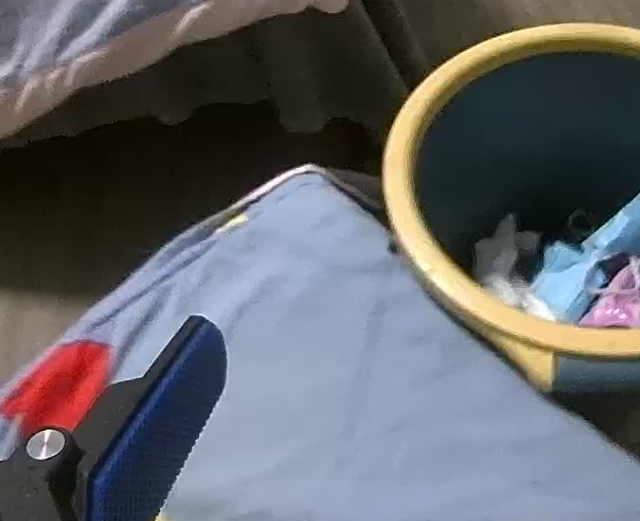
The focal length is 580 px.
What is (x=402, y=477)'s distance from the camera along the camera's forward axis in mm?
271

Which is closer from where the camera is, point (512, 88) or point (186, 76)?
point (512, 88)

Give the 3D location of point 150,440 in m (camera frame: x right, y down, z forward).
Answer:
(-0.029, 0.030, 0.091)

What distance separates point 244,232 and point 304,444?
14.1 cm

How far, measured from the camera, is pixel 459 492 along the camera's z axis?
258 mm

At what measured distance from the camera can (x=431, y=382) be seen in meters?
0.291

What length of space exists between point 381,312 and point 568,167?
246 mm

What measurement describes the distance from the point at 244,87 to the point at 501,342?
1.298 feet

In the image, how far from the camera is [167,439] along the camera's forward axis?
0.317ft

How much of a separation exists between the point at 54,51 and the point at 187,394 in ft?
1.529

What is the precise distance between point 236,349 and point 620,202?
355mm

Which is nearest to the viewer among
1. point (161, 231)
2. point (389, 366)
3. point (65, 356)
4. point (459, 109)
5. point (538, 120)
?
point (389, 366)

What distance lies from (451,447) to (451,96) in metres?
0.229

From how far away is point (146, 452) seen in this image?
89 millimetres

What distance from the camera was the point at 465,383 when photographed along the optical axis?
286mm

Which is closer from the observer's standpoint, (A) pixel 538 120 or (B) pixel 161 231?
(A) pixel 538 120

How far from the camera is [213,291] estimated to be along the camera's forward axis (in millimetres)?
353

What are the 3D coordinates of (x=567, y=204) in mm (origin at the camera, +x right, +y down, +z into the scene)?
(222, -47, 487)

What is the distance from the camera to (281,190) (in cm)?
38.7

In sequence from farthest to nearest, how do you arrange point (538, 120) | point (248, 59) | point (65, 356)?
point (248, 59) → point (538, 120) → point (65, 356)

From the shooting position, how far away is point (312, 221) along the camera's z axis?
1.192 ft

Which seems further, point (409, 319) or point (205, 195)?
point (205, 195)

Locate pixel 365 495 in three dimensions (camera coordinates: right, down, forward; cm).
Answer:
(1.7, 11.6, 27.1)
